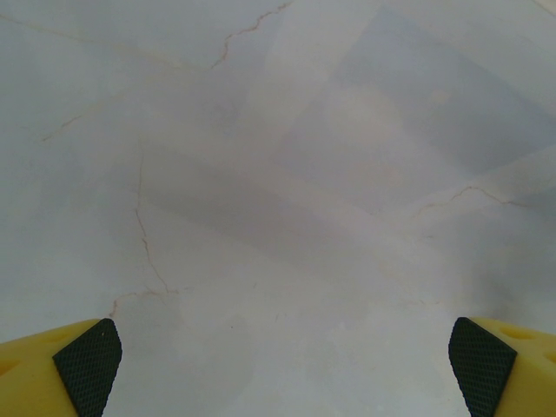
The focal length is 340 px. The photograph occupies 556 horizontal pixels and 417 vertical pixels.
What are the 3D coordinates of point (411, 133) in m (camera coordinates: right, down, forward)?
(0.106, -0.060, 0.272)

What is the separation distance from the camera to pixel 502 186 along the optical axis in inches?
11.54

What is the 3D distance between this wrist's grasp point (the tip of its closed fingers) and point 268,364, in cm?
10.5

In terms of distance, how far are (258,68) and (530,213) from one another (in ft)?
0.861

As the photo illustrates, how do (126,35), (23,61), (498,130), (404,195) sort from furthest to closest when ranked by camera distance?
(498,130) > (404,195) > (126,35) > (23,61)

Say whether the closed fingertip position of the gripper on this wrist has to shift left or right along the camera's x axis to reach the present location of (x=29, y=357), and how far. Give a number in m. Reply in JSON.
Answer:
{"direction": "left", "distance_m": 0.053}

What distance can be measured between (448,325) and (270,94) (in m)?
0.202

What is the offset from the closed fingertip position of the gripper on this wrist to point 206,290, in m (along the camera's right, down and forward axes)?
(-0.041, 0.010, 0.092)

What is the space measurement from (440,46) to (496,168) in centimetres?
12.4

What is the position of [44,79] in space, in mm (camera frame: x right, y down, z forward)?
(-129, -71, 187)

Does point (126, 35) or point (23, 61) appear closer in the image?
point (23, 61)

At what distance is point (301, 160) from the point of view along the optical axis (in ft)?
0.752

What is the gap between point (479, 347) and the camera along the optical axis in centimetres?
8.1

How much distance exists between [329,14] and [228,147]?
0.510 ft

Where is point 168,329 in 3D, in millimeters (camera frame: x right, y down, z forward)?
(-56, 62, 173)

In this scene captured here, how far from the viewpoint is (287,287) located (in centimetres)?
20.2

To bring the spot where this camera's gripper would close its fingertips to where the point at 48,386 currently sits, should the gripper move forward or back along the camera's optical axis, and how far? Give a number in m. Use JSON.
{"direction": "back", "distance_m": 0.026}

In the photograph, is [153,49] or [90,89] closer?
[90,89]

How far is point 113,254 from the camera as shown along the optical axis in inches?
6.86

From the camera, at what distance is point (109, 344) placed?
0.293 feet

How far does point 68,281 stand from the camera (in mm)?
164

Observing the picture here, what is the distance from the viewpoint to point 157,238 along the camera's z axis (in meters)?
0.184

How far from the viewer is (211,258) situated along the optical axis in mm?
191

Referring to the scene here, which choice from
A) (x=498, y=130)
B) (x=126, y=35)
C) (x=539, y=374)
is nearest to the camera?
(x=539, y=374)

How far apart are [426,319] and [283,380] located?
0.353ft

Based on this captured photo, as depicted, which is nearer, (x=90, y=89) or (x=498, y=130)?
(x=90, y=89)

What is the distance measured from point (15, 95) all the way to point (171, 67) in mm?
86
